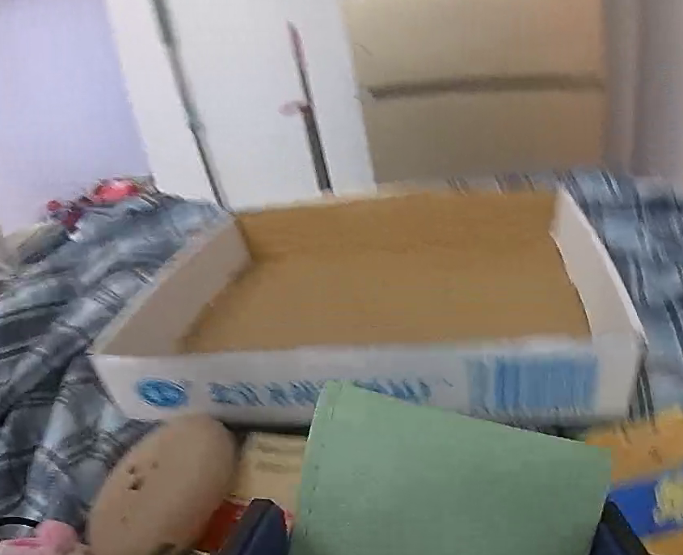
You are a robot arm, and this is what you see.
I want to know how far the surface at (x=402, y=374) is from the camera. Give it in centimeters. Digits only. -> 17.9
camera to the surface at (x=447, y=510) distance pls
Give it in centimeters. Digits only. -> 9.7
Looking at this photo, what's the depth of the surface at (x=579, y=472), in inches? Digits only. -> 3.6
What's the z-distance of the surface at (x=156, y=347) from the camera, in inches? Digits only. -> 10.4
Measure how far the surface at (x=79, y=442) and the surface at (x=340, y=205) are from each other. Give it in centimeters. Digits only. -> 22.8
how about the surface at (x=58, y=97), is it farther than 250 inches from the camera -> nope
